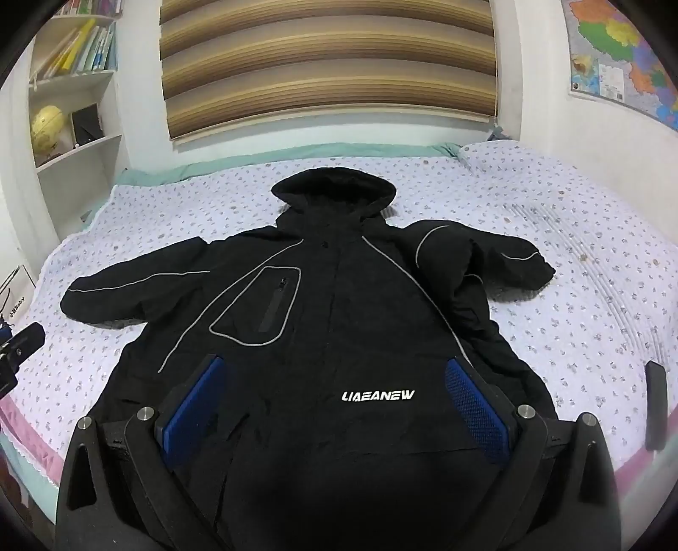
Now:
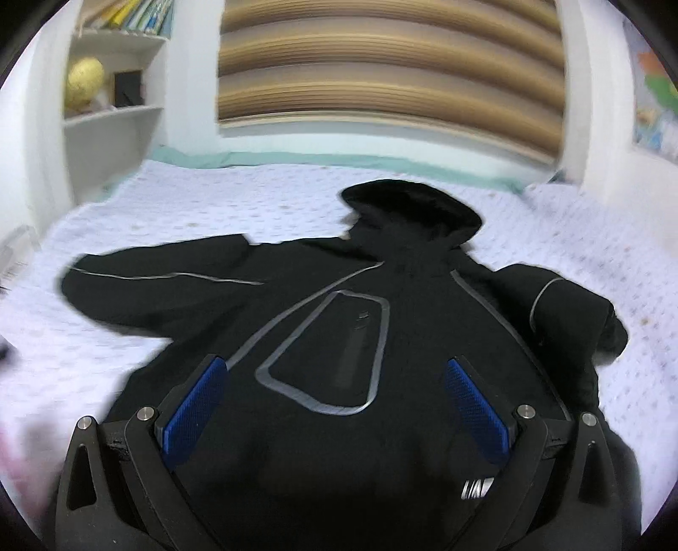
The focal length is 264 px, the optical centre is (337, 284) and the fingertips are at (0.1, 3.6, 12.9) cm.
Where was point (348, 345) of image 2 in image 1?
[270, 303]
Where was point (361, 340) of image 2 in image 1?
[280, 298]
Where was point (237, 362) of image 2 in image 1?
[192, 326]
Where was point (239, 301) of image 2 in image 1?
[196, 285]
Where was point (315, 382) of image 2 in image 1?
[244, 330]
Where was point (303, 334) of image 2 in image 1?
[238, 300]
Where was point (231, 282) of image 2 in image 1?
[191, 273]
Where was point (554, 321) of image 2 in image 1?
[430, 263]
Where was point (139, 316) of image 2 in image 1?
[127, 310]
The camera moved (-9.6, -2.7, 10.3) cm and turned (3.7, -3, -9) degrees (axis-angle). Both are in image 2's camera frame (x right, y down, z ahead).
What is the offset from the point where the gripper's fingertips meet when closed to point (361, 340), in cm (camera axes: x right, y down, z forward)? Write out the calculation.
In image 1: (280, 298)
Lens distortion: small
With the camera's turn undone = (280, 298) rotated by (-3.7, 3, 9) degrees = (291, 307)
Parallax in x = 291 - 361 = -70 px
Pixels from centre = 291 - 337 = -46 px
Depth = (focal length * move right - pixels from centre * move ahead) / parallax = (264 * (-9.6) - (-46) * 10.3) / (-70) = (-2534.4 - (-473.8)) / (-70) = -2060.6 / (-70) = 29.4 cm
Right of the camera = (x - centre x) * depth / focal length = (361 - 337) * 29.4 / 264 = 2.7 cm
Down from the camera = (y - centre y) * depth / focal length = (340 - 284) * 29.4 / 264 = 6.2 cm
From the fingertips = (right, down, depth) - fingertips = (2.7, 6.2, 29.4) - (0.1, 3.6, 12.9) = (2.6, 2.6, 16.5) cm
If I closed now, would that point be between the fingertips? no
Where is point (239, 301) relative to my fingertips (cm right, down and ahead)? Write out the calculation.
In image 1: (196, 285)
Lens distortion: too large to triangulate
Depth ~ 30.1 cm
Right of the camera ~ -11.7 cm
Down from the camera ~ 2.0 cm
From the fingertips = (right, down, depth) - fingertips = (-11.7, 2.0, 30.1) - (0.1, 3.6, 12.9) = (-11.8, -1.6, 17.2) cm
If I closed now, would that point be between the fingertips? no
